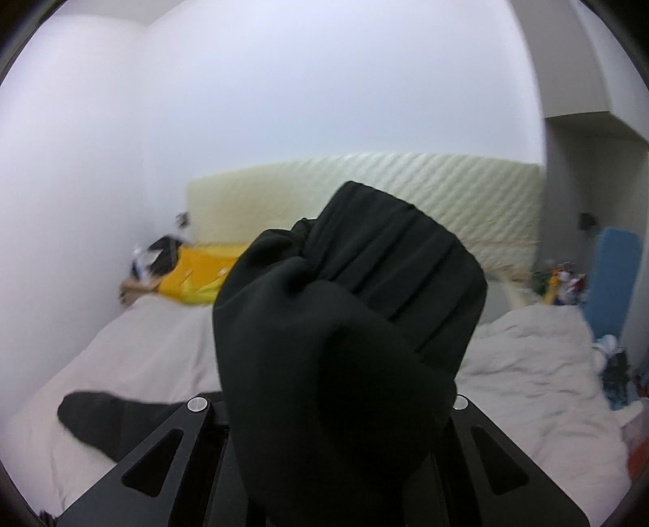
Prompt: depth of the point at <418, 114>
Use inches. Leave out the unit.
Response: 32.3

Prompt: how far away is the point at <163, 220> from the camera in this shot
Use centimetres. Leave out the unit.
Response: 137.1

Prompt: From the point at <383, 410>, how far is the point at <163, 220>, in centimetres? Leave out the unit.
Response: 173.7

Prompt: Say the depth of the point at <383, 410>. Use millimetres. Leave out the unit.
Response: 51

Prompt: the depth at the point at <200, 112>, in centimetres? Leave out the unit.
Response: 102.4

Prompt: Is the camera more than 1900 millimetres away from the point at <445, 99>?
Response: no

